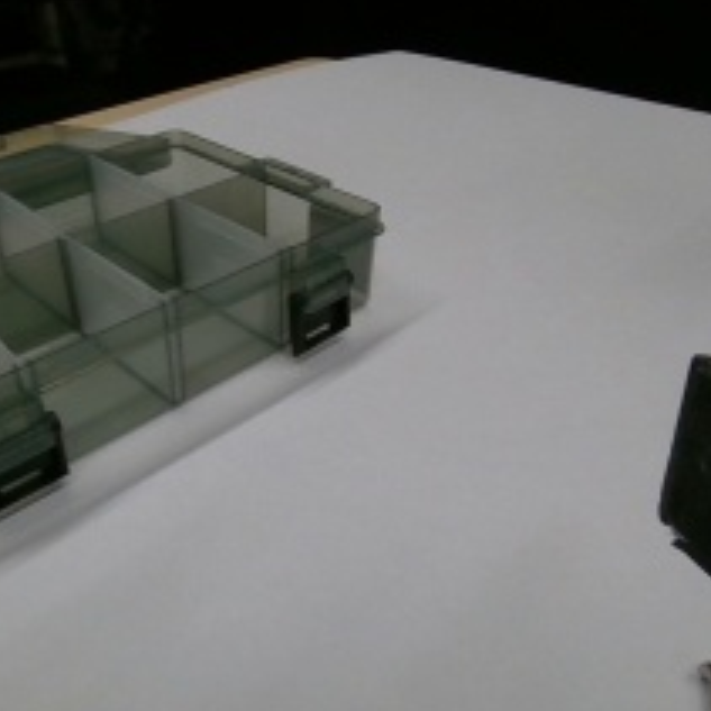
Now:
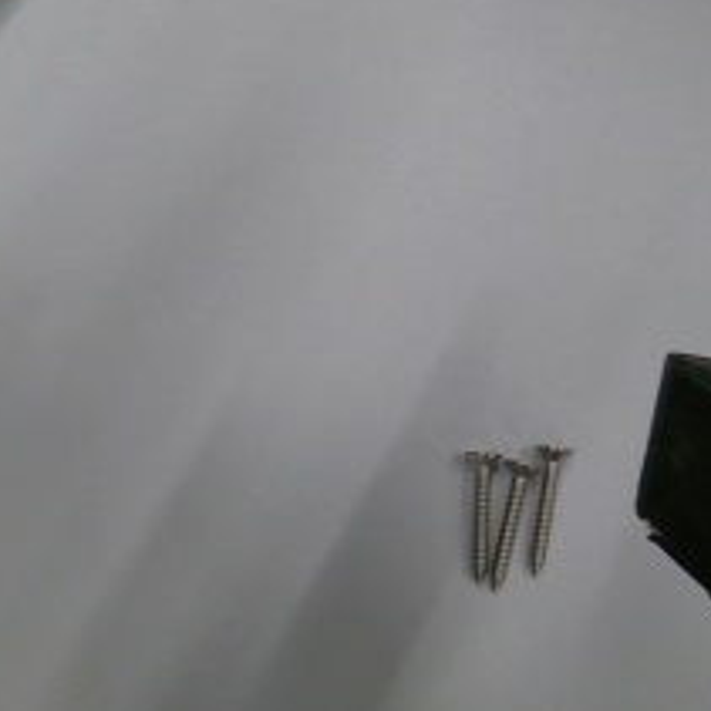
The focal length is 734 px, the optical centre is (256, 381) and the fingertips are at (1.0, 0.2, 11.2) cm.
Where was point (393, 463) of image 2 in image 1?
[618, 666]
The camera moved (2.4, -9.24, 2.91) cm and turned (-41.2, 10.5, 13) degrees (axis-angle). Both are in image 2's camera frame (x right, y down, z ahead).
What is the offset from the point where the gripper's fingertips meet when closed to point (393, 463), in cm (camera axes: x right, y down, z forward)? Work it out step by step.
In image 1: (618, 666)
Lens distortion: small
With the camera's turn undone = (618, 666) rotated by (41.2, -10.5, -13) degrees = (457, 44)
Parallax in y = 44 - 463 = -419 px
Pixels from centre = 44 - 381 = -337 px
Depth = (focal length * move down - pixels from centre * move ahead) / parallax = (734 * (-9.24) - (-337) * 2.91) / (-419) = (-6782.16 - (-980.67)) / (-419) = -5801.49 / (-419) = 13.8 cm
Right of the camera = (x - centre x) * depth / focal length = (393 - 256) * 13.8 / 734 = 2.6 cm
Down from the camera = (y - centre y) * depth / focal length = (463 - 381) * 13.8 / 734 = 1.5 cm
Offset = (right, down, depth) - fingertips = (2.6, 1.5, 13.8) - (1.0, 0.2, 11.2) = (1.6, 1.3, 2.6) cm
Between the fingers? no
